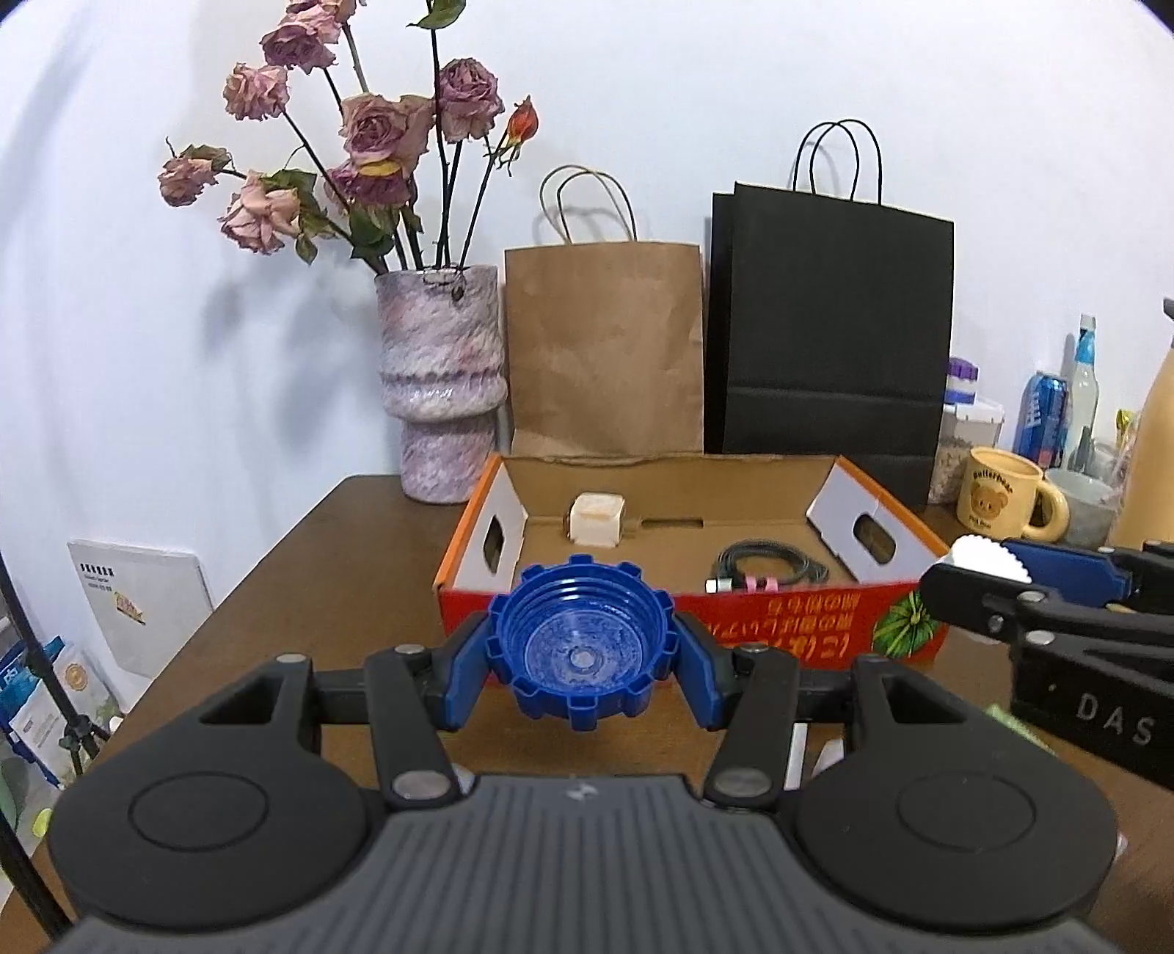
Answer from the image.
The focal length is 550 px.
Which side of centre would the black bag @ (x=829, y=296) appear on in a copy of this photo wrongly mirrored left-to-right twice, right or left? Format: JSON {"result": "right"}
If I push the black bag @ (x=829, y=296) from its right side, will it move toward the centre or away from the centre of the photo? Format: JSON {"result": "toward the centre"}
